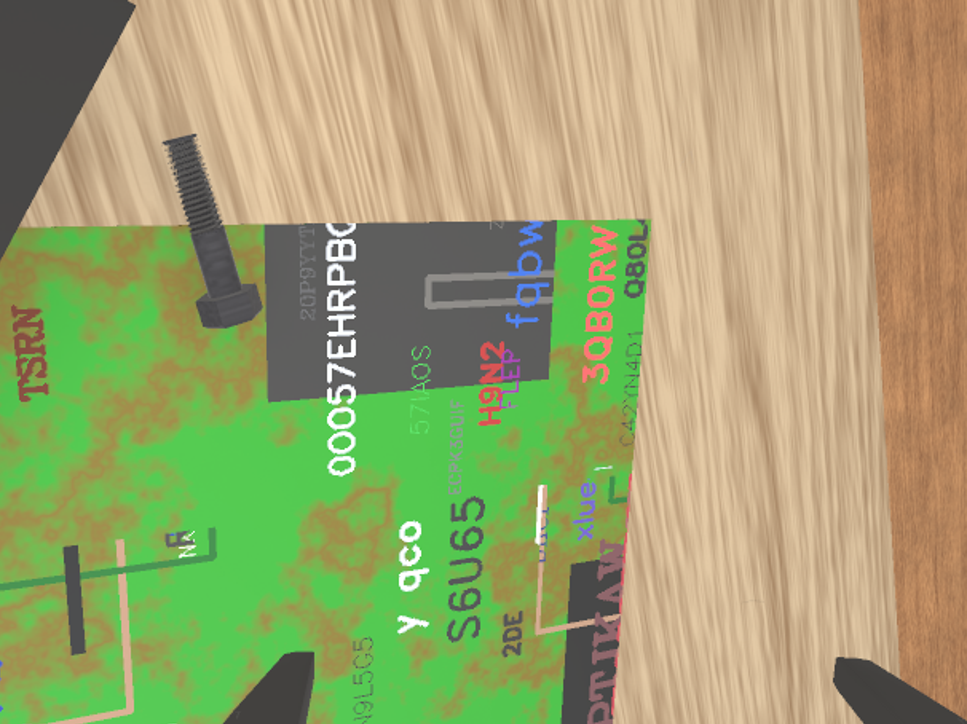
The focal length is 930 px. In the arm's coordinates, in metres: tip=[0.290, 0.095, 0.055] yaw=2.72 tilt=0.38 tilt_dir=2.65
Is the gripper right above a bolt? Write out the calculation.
Bolt: at (211, 243)
Spot straight below the gripper: (286, 394)
Offset right in the picture ~ -0.019 m
Offset up in the picture ~ 0.038 m
Picture right, in the arm's axes = (cos(yaw), sin(yaw)) = (cos(2.72), sin(2.72)) = (-0.912, 0.409)
Picture up, in the arm's axes = (-sin(yaw), cos(yaw)) = (-0.409, -0.912)
Move = offset right * picture right + offset up * picture up = -0.019 * (-0.912, 0.409) + 0.038 * (-0.409, -0.912) = (0.002, -0.042) m
Target = tip + move = (0.290, 0.095) + (0.002, -0.042) = (0.292, 0.053) m
Distance to move = sqrt(0.002**2 + (-0.042)**2) = 0.042 m
Lined up (within 0.02 m)? 0.042 >= 0.02, so no
